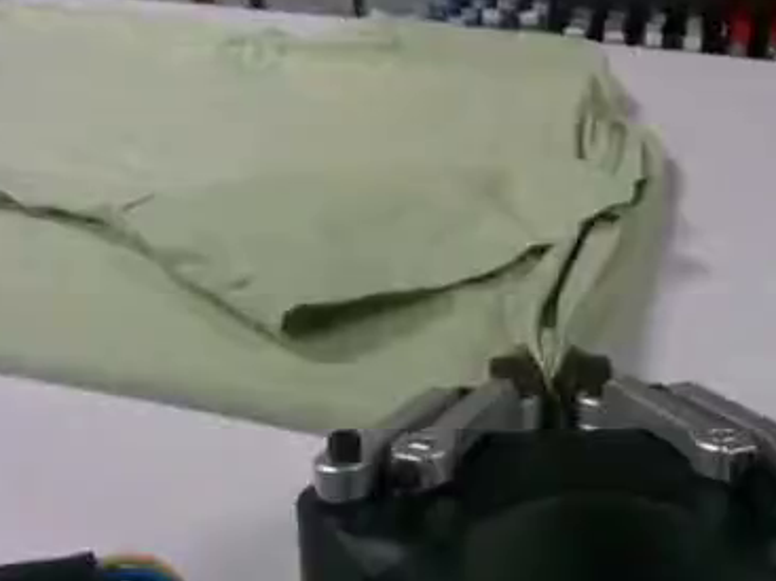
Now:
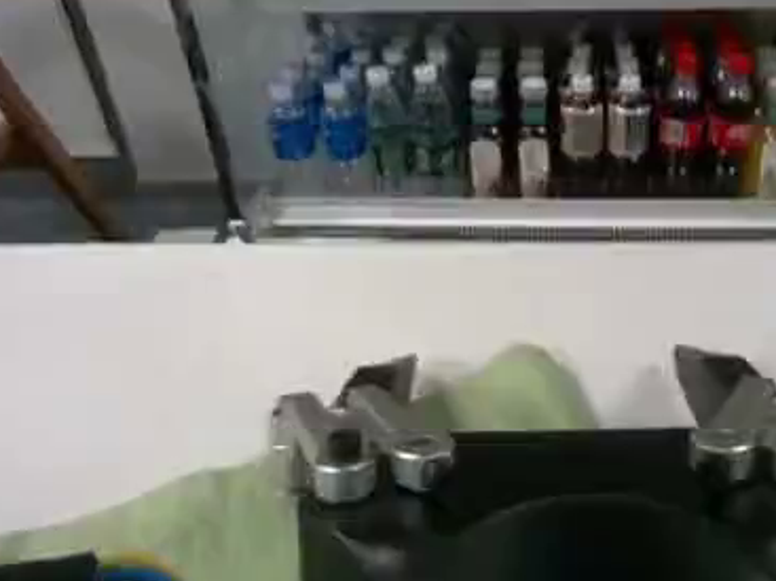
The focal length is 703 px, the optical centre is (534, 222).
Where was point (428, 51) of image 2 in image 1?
[533, 3]
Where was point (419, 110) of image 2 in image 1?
hidden
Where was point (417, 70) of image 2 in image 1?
[522, 15]
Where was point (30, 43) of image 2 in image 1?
out of view
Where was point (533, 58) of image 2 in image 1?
[618, 18]
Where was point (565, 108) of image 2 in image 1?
hidden
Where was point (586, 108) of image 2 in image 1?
hidden
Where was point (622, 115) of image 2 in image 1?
hidden
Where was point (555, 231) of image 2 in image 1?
hidden
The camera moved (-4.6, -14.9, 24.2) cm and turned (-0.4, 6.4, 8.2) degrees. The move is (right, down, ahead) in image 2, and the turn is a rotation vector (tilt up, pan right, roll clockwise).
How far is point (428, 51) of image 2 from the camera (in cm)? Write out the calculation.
Match in image 1: (533, 3)
Lens distortion: small
With the camera's turn undone = (533, 3) rotated by (0.4, -6.4, -8.2) degrees = (422, 4)
Parallax in y = 4 - 51 = -47 px
Pixels from centre = 4 - 222 = -218 px
Depth = (focal length × move down - pixels from centre × move ahead) / parallax = (703 × (-14.9) - (-218) × 24.2) / (-47) = (-10474.7 - (-5275.6)) / (-47) = -5199.1 / (-47) = 110.6 cm
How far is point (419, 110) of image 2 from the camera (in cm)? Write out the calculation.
Match in image 1: hidden, so can't triangulate
Depth ≈ 104.2 cm
